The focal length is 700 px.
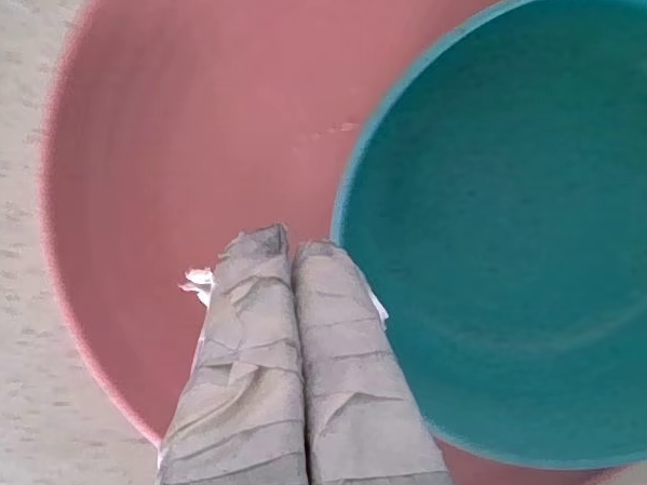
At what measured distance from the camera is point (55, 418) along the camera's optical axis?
0.252m

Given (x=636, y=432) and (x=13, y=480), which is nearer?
(x=636, y=432)

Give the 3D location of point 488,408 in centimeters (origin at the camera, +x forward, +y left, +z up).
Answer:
(20.3, -4.5, -4.7)

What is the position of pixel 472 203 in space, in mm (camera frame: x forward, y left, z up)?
(217, -43, 11)

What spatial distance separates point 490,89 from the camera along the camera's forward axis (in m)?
0.208

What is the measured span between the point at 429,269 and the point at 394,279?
0.43 inches

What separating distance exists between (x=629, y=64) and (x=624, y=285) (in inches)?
2.47

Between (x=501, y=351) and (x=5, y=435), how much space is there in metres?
0.183

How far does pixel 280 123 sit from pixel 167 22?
45 mm

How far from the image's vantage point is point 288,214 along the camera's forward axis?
227 millimetres

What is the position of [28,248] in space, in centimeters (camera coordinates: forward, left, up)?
(23.6, 10.4, -0.2)

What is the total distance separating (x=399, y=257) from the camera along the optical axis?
21.7cm

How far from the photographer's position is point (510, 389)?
0.210 meters

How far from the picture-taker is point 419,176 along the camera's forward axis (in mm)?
214

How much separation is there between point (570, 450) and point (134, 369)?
124 mm

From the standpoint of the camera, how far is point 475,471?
23.7cm

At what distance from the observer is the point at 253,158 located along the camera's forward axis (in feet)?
0.725

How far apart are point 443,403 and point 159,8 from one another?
13.6cm

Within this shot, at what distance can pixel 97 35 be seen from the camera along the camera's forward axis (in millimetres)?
191
